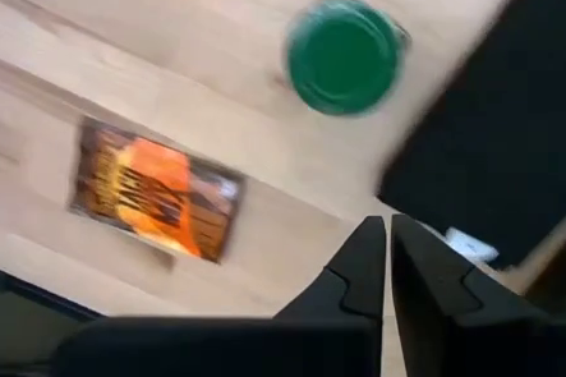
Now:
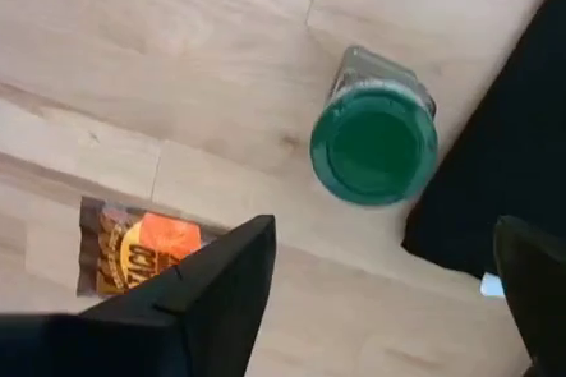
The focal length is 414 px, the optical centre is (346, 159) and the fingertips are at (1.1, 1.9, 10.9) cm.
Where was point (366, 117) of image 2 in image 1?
[336, 27]
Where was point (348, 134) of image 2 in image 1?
[320, 43]
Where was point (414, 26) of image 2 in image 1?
out of view
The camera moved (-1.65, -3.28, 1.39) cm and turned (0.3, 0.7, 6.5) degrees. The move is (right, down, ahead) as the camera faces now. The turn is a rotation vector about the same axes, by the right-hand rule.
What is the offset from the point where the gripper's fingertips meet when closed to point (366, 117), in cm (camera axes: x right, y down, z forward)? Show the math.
In image 1: (336, 27)
Lens distortion: small
Corrected for the turn = (336, 27) rotated by (-0.3, -0.7, -6.5) degrees = (316, 32)
Parallax in y = 32 - 117 = -85 px
Pixels from centre = 32 - 159 = -127 px
Depth = (focal length * move down - pixels from centre * move ahead) / parallax = (414 * (-3.28) - (-127) * 1.39) / (-85) = (-1357.92 - (-176.53)) / (-85) = -1181.39 / (-85) = 13.9 cm
Right of the camera = (x - centre x) * depth / focal length = (366 - 346) * 13.9 / 414 = 0.7 cm
Down from the camera = (y - centre y) * depth / focal length = (117 - 159) * 13.9 / 414 = -1.4 cm
Offset = (right, down, depth) - fingertips = (0.7, -1.4, 13.9) - (1.1, 1.9, 10.9) = (-0.4, -3.3, 3.0) cm
Between the fingers? no
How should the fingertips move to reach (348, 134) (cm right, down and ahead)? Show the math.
In image 1: (320, 43)
Lens distortion: small
Corrected for the turn = (320, 43) rotated by (-0.3, -0.7, -6.5) degrees = (302, 49)
Parallax in y = 49 - 134 = -85 px
Pixels from centre = 49 - 159 = -110 px
Depth = (focal length * move down - pixels from centre * move ahead) / parallax = (414 * (-3.28) - (-110) * 1.39) / (-85) = (-1357.92 - (-152.9)) / (-85) = -1205.02 / (-85) = 14.2 cm
Right of the camera = (x - centre x) * depth / focal length = (348 - 346) * 14.2 / 414 = 0.1 cm
Down from the camera = (y - centre y) * depth / focal length = (134 - 159) * 14.2 / 414 = -0.9 cm
Offset = (right, down, depth) - fingertips = (0.1, -0.9, 14.2) - (1.1, 1.9, 10.9) = (-1.0, -2.8, 3.3) cm
Between the fingers? no
